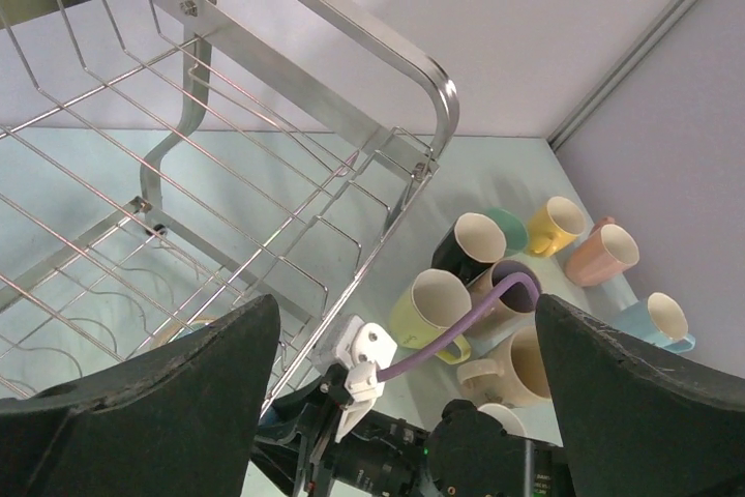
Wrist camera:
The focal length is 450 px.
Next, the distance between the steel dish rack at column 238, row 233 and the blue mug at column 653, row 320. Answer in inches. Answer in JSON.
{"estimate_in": 25.1}
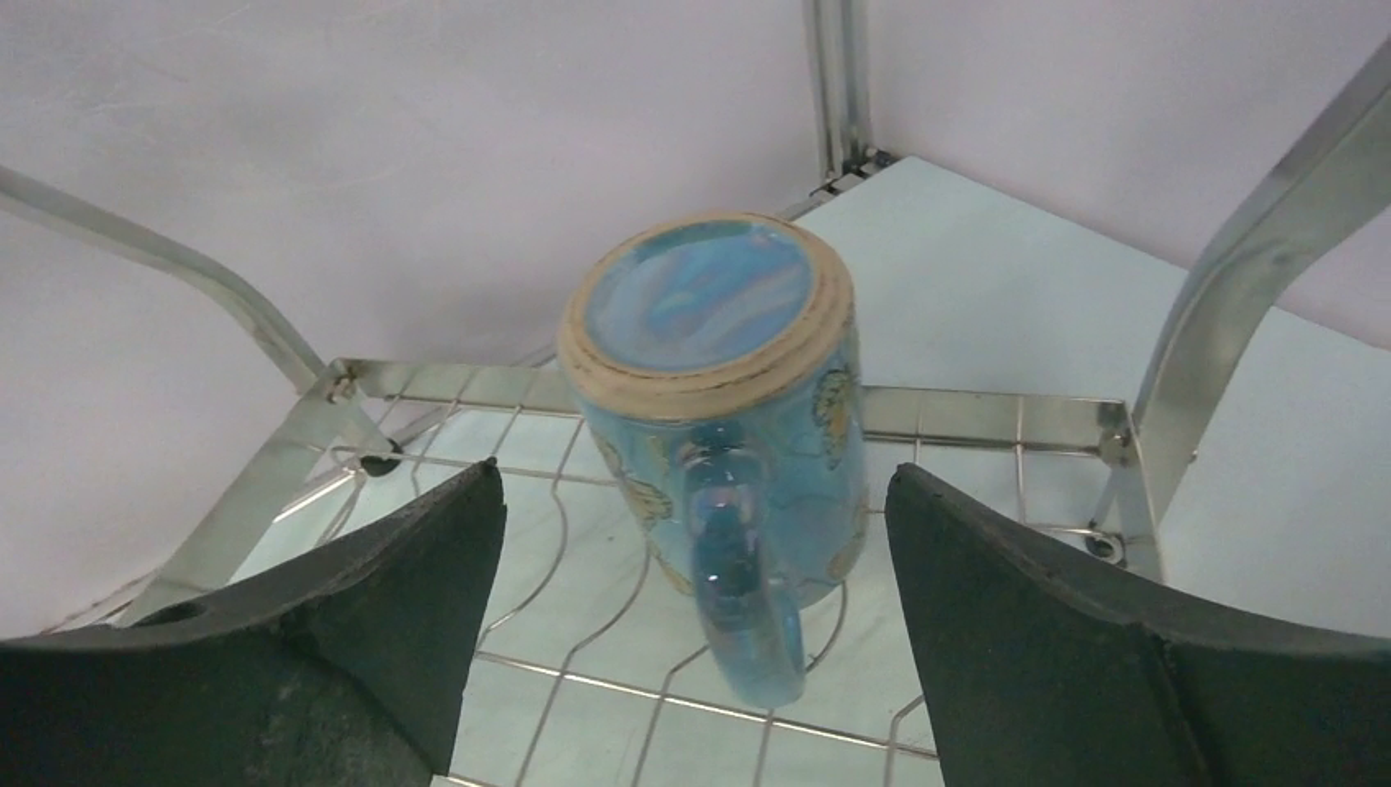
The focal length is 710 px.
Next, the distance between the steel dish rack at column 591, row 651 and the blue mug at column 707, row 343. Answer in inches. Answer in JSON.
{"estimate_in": 5.3}
